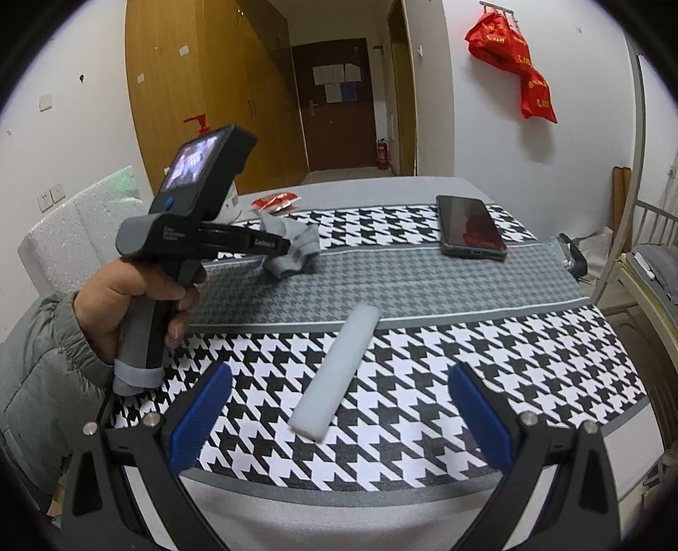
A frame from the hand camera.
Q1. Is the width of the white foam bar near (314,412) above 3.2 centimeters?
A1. no

